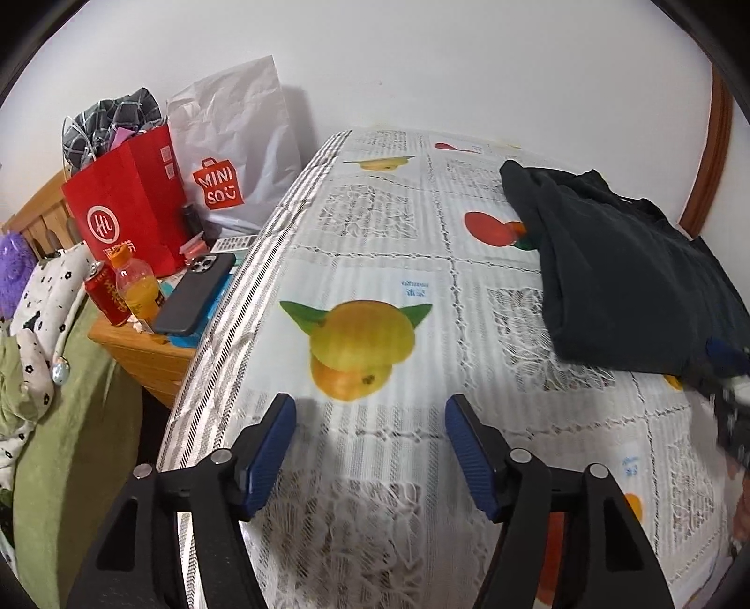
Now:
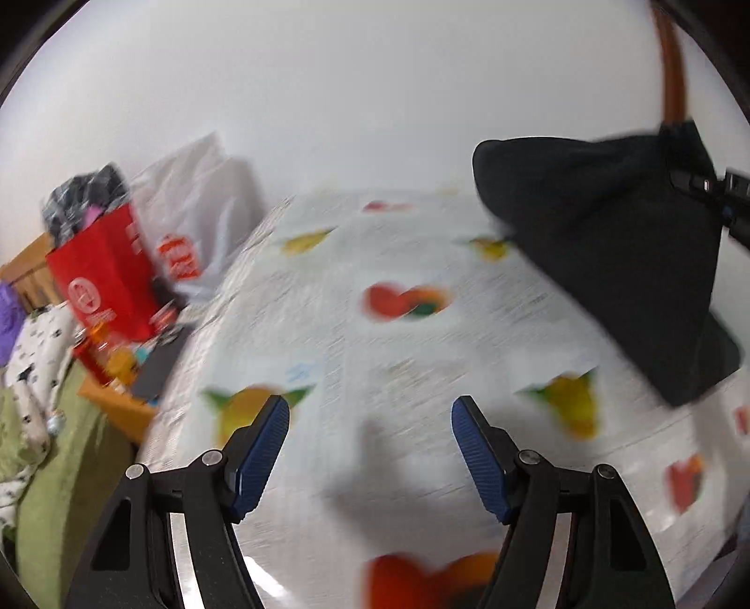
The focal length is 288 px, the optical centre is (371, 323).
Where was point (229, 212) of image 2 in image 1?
[280, 138]
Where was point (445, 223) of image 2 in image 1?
hidden
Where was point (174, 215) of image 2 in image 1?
[218, 136]
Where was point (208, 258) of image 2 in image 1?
[252, 185]
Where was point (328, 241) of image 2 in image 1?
[406, 167]
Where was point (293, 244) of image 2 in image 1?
[369, 165]
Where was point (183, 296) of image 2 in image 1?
[218, 226]
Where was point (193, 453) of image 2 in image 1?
[264, 393]
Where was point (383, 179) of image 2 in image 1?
[448, 123]
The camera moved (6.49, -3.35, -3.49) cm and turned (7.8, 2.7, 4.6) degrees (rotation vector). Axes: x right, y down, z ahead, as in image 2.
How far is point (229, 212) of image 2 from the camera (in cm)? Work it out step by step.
Match in image 1: (280, 138)
Lens distortion: too large to triangulate
Depth by eye ≈ 43.6 cm
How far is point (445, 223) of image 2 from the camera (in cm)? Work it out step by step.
Match in image 1: hidden, so can't triangulate
Depth by eye ≈ 38.2 cm
